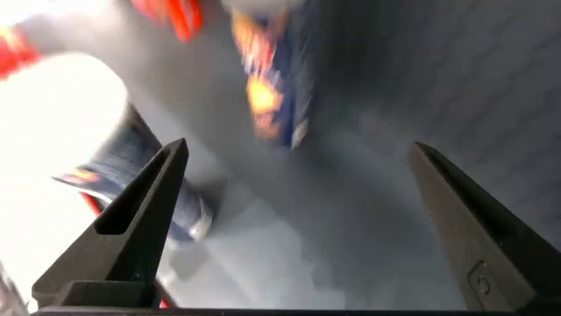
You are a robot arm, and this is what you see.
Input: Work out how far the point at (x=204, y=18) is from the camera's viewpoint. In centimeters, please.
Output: 49.0
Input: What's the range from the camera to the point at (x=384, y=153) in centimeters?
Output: 37.4
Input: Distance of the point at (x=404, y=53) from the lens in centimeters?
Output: 27.3
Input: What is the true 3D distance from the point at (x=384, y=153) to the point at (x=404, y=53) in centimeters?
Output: 13.9
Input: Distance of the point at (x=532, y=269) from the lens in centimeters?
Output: 6.6
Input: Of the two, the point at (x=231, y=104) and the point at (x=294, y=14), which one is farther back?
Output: point at (x=231, y=104)
